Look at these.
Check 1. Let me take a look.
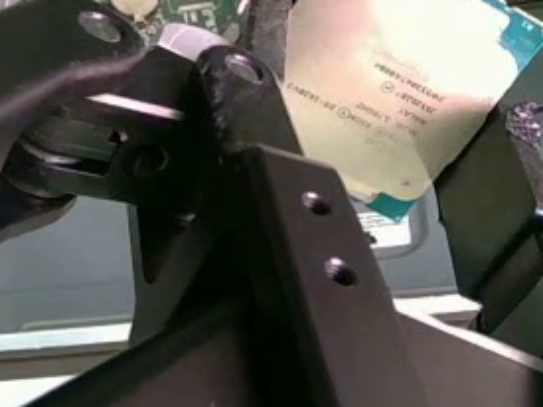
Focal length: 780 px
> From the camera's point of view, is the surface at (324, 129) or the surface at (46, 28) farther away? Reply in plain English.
Looks like the surface at (324, 129).
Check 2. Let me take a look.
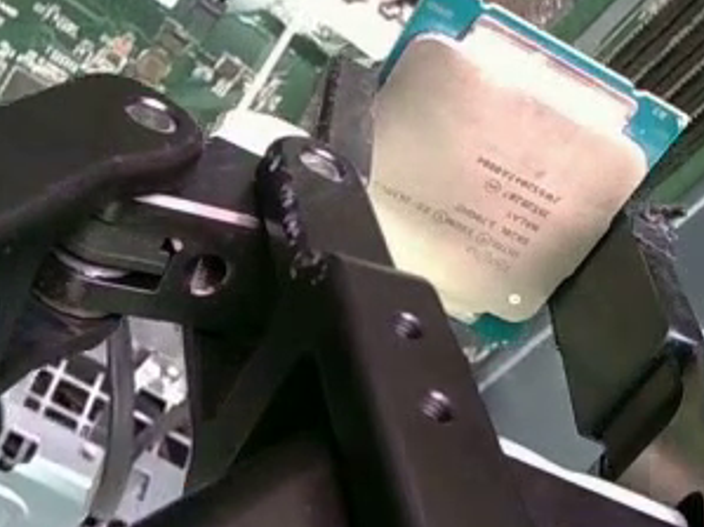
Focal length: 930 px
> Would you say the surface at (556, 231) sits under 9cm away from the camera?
No.
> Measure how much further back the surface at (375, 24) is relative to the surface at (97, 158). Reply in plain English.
by 13.8cm
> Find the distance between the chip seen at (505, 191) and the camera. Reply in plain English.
I'd say 14.4cm.
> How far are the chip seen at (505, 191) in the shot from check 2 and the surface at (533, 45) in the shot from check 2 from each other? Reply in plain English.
They're about 2.3cm apart.
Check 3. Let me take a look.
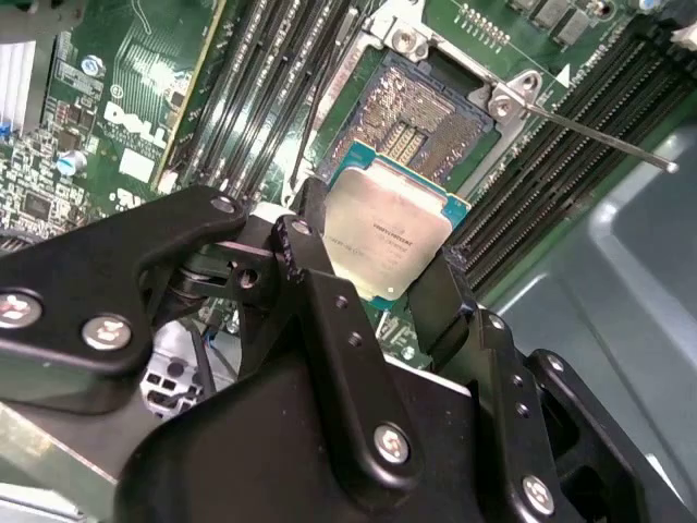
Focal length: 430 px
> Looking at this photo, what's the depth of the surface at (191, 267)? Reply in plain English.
Somewhere near 9.9cm.
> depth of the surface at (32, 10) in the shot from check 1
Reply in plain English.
It's about 10.1cm away.
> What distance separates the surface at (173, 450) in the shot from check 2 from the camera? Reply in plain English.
I'd estimate 32.6cm.
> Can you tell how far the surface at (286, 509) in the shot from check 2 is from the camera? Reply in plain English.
Somewhere near 7.1cm.
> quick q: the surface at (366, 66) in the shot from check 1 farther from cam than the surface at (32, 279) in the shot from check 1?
No.
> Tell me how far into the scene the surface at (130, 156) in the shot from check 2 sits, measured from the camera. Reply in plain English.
9.7cm from the camera.
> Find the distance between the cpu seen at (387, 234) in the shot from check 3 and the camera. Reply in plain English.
Roughly 14.5cm.
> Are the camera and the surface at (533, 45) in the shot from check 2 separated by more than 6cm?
Yes.
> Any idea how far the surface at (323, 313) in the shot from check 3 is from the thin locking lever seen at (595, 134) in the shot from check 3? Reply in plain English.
Around 10.5cm.
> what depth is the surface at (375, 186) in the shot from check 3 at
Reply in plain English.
13.7cm.
